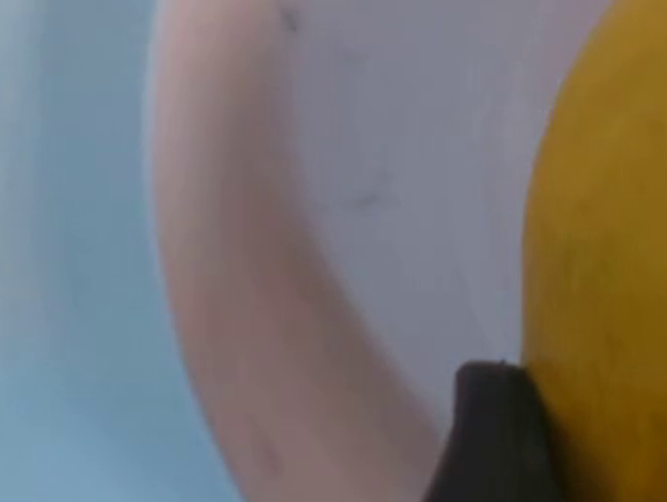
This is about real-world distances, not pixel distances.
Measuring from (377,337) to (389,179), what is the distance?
0.024 meters

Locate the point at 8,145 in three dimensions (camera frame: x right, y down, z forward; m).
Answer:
(-0.047, -0.015, 0.171)

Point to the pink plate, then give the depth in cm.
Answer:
(348, 122), 15.7 cm

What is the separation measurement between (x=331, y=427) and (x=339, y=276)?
23mm

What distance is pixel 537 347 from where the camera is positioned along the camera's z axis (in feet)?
0.326

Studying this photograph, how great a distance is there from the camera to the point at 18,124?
0.558ft

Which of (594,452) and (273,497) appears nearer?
(594,452)

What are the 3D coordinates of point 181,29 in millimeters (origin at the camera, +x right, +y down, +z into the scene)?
(-20, -29, 151)

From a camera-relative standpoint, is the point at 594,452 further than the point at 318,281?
No

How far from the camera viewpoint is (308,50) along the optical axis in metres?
0.153

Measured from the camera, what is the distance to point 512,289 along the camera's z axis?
0.162 meters

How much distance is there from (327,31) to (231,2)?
0.043 feet

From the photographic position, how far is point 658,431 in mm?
83

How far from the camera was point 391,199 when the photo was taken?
16.0 cm

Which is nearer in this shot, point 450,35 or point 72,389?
point 450,35

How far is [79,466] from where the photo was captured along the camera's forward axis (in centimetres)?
18.8

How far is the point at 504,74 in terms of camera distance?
0.501 feet
